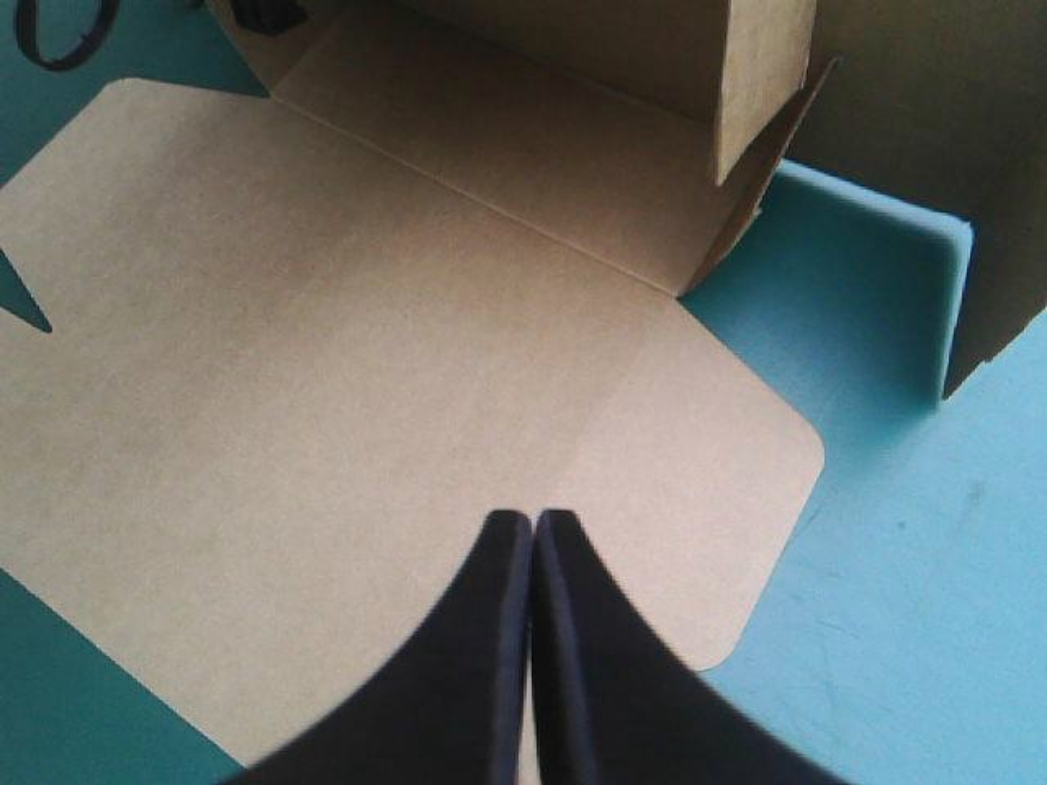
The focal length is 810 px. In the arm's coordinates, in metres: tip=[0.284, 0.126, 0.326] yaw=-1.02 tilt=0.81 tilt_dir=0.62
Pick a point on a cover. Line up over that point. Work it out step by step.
Cover: pixel (720, 466)
Spot straight below the gripper: (557, 683)
Gap right in the image ≈ 0.076 m
Gap up in the image ≈ 0.094 m
Image right, in the arm's axes = (cos(yaw), sin(yaw)) = (cos(-1.02), sin(-1.02)) = (0.523, -0.852)
Image up, in the arm's axes = (-sin(yaw), cos(yaw)) = (0.852, 0.523)
Move = gap right * image right + gap up * image up = 0.076 * (0.523, -0.852) + 0.094 * (0.852, 0.523) = (0.120, -0.016) m
Target = tip + move = (0.284, 0.126) + (0.120, -0.016) = (0.404, 0.110) m
Length of the move = sqrt(0.120^2 + (-0.016)^2) = 0.121 m
Lined up to begin with (within 0.02 m)? 0.121 >= 0.02, so no
